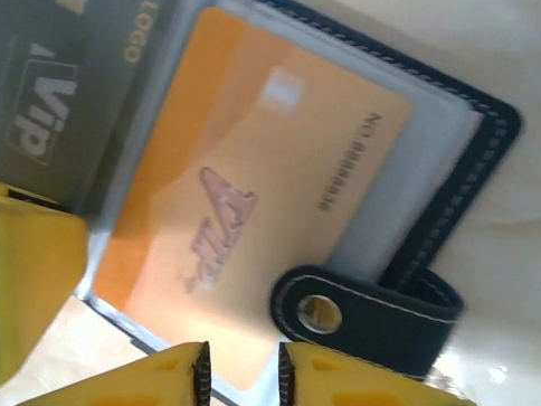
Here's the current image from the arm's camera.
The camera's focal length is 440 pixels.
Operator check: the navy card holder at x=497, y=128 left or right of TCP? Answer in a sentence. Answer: I'm going with right.
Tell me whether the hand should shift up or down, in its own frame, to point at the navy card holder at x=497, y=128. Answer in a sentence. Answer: It's up in the gripper's frame.
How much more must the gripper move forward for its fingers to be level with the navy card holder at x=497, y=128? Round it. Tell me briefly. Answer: Around 0.03 metres forward.
